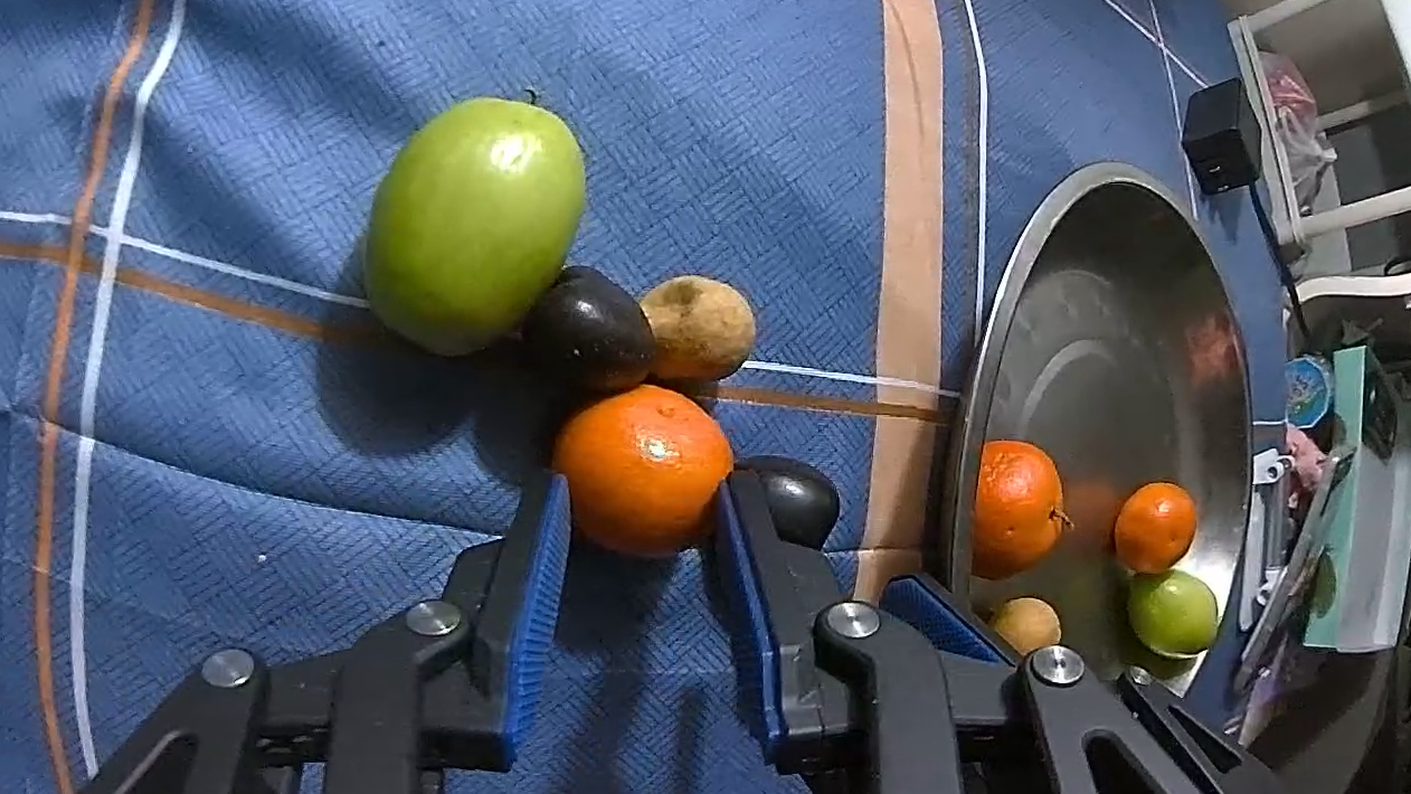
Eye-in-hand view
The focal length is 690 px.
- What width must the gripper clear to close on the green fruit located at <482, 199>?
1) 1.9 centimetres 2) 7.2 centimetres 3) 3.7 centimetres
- 3) 3.7 centimetres
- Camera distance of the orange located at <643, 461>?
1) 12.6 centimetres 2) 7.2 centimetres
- 1) 12.6 centimetres
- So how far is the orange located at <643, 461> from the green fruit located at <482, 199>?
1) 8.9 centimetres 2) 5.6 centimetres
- 2) 5.6 centimetres
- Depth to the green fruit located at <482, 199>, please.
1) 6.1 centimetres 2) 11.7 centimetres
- 2) 11.7 centimetres
